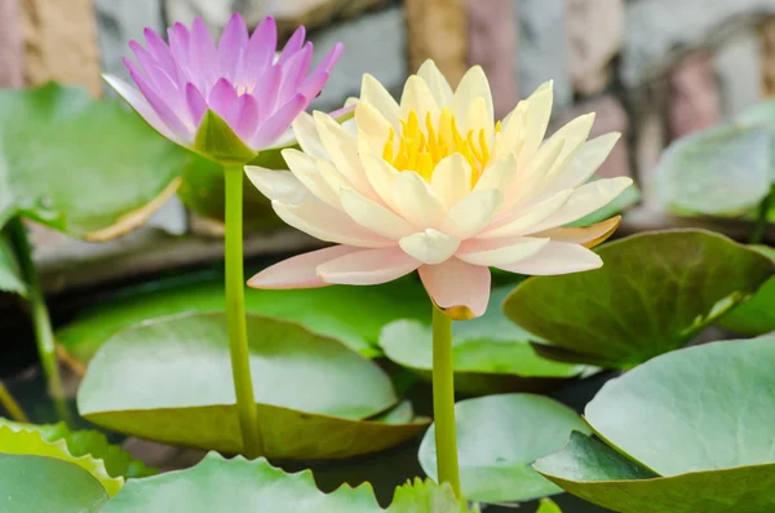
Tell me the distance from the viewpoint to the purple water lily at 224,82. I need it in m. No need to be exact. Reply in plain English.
Close to 0.40 meters.
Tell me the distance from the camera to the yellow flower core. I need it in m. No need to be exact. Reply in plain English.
Depth: 0.39 meters.
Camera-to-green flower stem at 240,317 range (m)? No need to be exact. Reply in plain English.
I'd say 0.44 meters.
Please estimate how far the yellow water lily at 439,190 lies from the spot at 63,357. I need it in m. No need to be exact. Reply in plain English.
The distance is about 0.36 meters.
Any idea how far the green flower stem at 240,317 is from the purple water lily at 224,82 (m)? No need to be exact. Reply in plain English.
Straight line: 0.10 meters.
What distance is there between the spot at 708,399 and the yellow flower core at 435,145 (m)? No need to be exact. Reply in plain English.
The distance is about 0.14 meters.
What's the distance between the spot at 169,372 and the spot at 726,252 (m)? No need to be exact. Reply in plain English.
Roughly 0.25 meters in a straight line.
